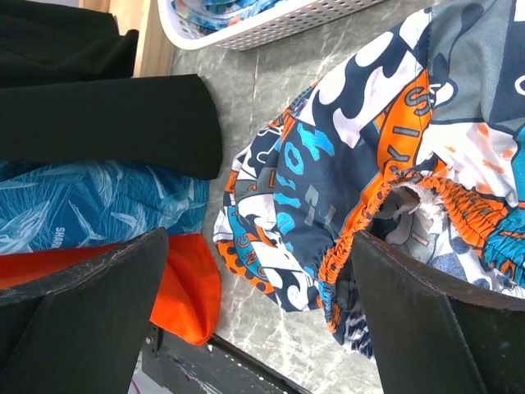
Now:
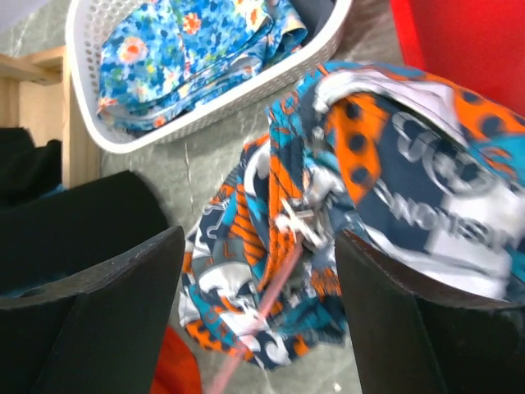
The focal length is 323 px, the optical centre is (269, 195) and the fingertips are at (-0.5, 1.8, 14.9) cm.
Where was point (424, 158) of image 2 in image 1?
out of view
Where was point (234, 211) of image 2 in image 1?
[287, 139]
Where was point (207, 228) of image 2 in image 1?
[258, 151]
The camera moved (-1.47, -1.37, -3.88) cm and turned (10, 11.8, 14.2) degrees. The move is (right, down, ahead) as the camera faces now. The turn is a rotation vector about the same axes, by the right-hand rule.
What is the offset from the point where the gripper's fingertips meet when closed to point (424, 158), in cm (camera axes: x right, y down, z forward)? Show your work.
Match in image 1: out of view, so can't triangulate
Depth by eye: about 18.0 cm
Right of the camera = (x - centre x) * depth / focal length = (424 - 269) * 18.0 / 323 = 8.6 cm
Down from the camera = (y - centre y) * depth / focal length = (158 - 195) * 18.0 / 323 = -2.1 cm
From the fingertips = (right, down, depth) - fingertips = (8.6, -2.1, 18.0) - (-0.5, 1.8, 14.9) = (9.1, -3.9, 3.1) cm
Would the fingertips close on that exact spot? no
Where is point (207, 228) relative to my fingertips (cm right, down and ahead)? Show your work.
Match in image 1: (258, 151)
Lens distortion: small
Without the rotation = (258, 151) rotated by (-10, -11.8, -14.2) degrees = (187, 219)
Disparity in x = 187 - 207 = -20 px
Pixels from centre = 187 - 269 = -82 px
Depth = (focal length * move right - pixels from centre * move ahead) / disparity = (323 * (-1.47) - (-82) * (-3.88)) / (-20) = (-474.81 - 318.16) / (-20) = -792.97 / (-20) = 39.6 cm
Right of the camera = (x - centre x) * depth / focal length = (207 - 269) * 39.6 / 323 = -7.6 cm
Down from the camera = (y - centre y) * depth / focal length = (228 - 195) * 39.6 / 323 = 4.0 cm
From the fingertips = (right, down, depth) - fingertips = (-7.6, 4.0, 39.6) - (-0.5, 1.8, 14.9) = (-7.1, 2.2, 24.7) cm
Would the fingertips close on that exact spot? no
